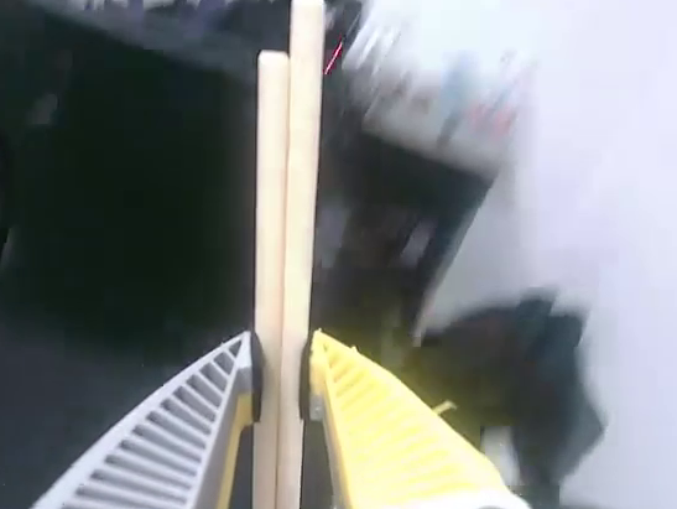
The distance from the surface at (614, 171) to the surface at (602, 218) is 64 mm.
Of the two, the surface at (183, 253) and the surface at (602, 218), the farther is the surface at (602, 218).
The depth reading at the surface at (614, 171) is 760 mm.
